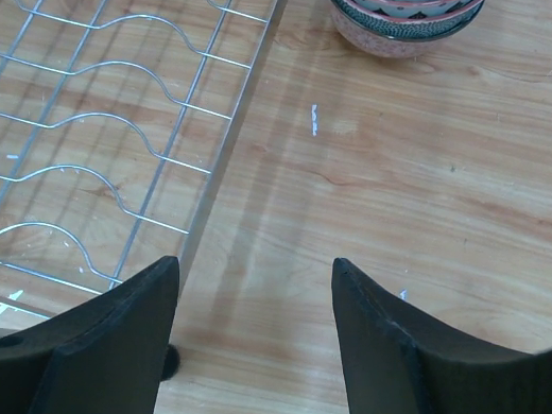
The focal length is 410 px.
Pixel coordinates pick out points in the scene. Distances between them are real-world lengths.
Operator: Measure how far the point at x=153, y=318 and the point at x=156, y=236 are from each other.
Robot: roughly 169 millimetres
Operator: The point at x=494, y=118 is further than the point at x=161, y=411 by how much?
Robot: roughly 72 millimetres
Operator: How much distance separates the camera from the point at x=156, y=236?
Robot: roughly 279 millimetres
